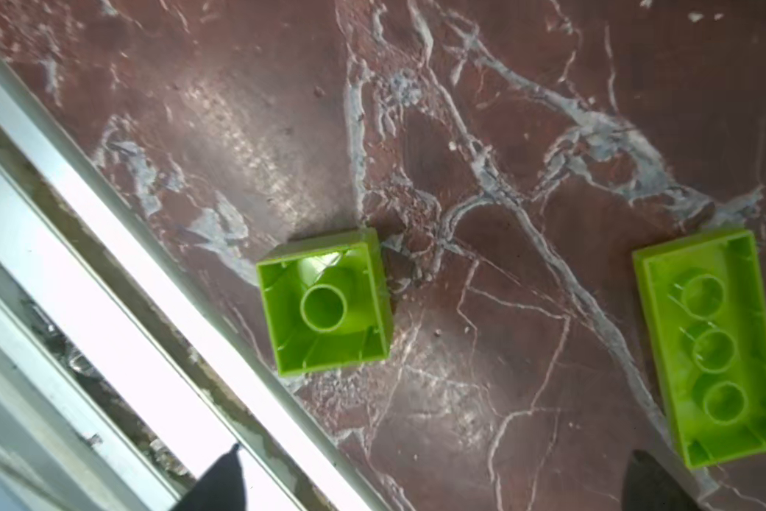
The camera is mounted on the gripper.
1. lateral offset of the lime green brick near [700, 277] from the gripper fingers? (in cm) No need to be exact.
right 8 cm
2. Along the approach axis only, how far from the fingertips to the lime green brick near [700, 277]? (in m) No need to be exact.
0.06 m
